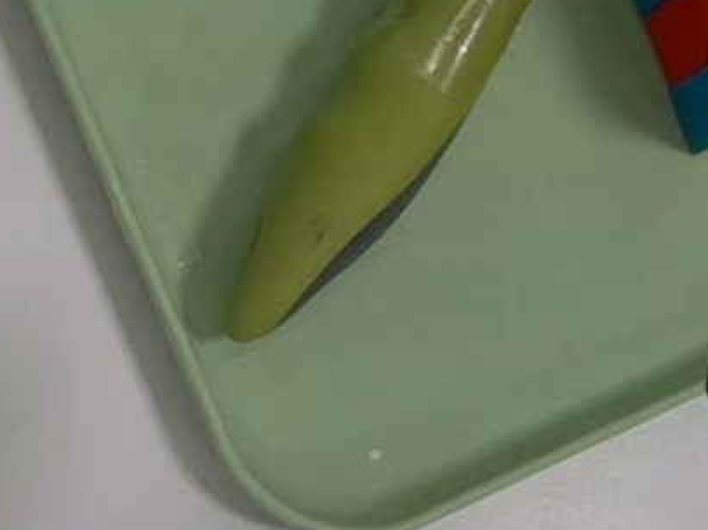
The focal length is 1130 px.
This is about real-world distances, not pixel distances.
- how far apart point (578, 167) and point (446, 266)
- 4.2 centimetres.
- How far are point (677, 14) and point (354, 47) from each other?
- 8.3 centimetres.
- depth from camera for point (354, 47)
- 24.8 centimetres.
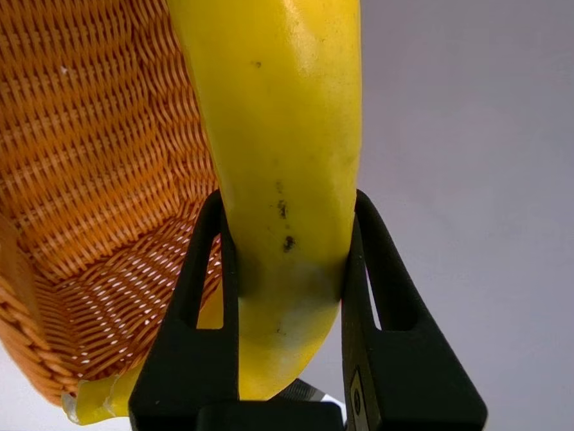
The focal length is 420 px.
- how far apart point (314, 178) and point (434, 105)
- 29.5 centimetres.
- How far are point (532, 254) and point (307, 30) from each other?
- 37.3 centimetres.
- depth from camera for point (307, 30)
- 7.2 centimetres.
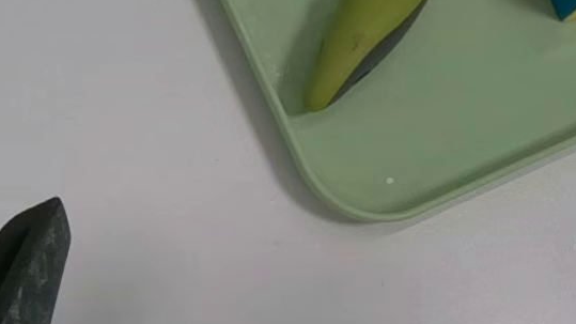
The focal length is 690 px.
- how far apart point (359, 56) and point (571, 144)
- 10.3 centimetres.
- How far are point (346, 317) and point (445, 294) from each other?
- 4.2 centimetres.
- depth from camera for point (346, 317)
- 26.1 centimetres.
